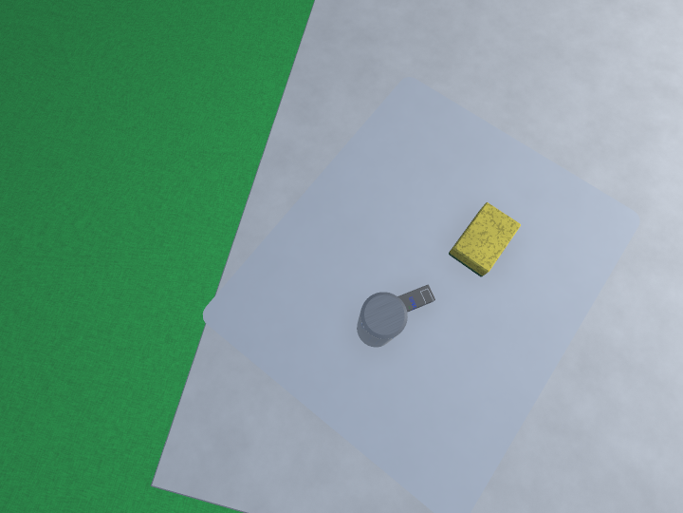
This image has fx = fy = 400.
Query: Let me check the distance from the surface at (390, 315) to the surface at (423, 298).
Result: 5.3 inches
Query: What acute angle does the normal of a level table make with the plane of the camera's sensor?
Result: 73°
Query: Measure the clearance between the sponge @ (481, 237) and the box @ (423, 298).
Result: 2.5 inches
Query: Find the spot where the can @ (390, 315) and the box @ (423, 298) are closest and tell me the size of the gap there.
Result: 0.3 inches
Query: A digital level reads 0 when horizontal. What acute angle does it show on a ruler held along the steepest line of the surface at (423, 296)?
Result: 1°
